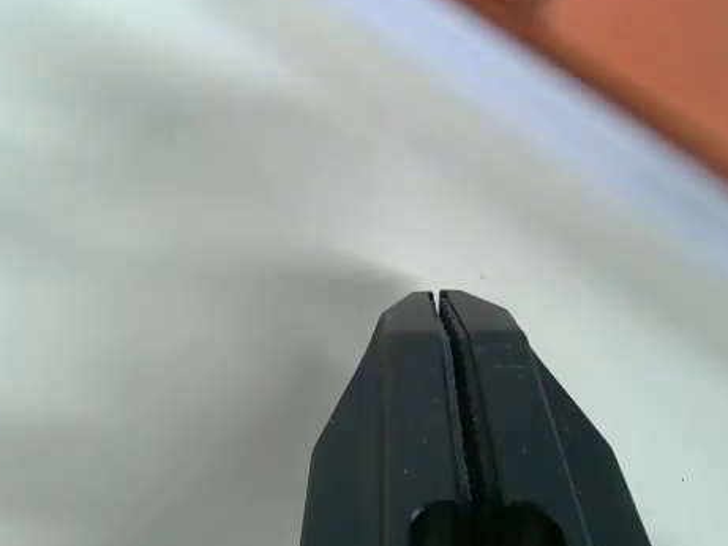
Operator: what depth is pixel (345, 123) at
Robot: I'd estimate 12.4 cm.
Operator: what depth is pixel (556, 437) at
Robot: I'd estimate 6.3 cm.
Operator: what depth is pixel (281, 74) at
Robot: I'd estimate 12.6 cm.
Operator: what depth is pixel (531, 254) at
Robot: I'd estimate 11.9 cm.
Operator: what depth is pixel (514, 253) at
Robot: I'd estimate 11.9 cm.
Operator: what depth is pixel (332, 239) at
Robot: I'd estimate 11.5 cm.
